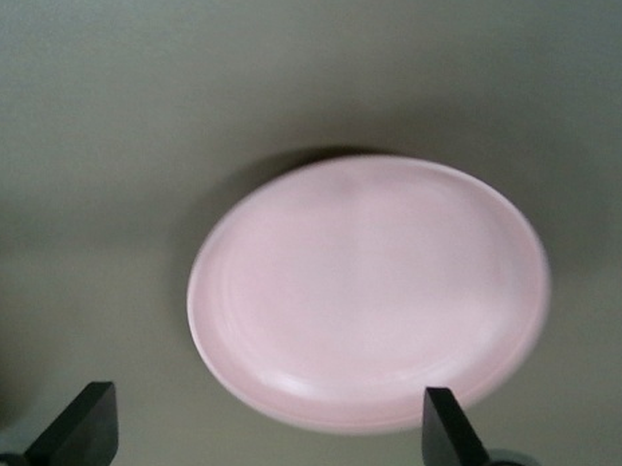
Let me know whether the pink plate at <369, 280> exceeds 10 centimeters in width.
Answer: Yes.
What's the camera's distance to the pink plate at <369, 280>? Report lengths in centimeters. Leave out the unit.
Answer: 30.0
